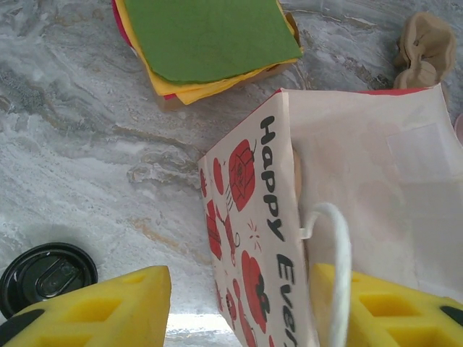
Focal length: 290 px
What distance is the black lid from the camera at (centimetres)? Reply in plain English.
The black lid sits 31.3 cm from the camera.
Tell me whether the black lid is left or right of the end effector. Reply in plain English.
In this image, the black lid sits on the gripper's left.
